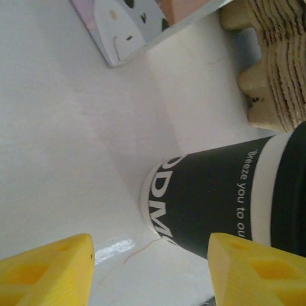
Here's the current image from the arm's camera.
### In the wrist cam view, is the patterned paper bag located at x=127, y=19 up or down from where the gripper points, and by how much? Answer in a sentence.
For the arm to point straight at the patterned paper bag located at x=127, y=19, its up/down shift in the gripper's own frame is 7.9 cm up.

### Where is the patterned paper bag located at x=127, y=19 left-right relative to the gripper fingers, and how far? Answer in a sentence.
Centering the tool tip on the patterned paper bag located at x=127, y=19 calls for a sideways translation of 1.3 cm to the left.

### 21 cm forward along the gripper axis — would that still leave it short of the patterned paper bag located at x=127, y=19? (Y/N)
N.

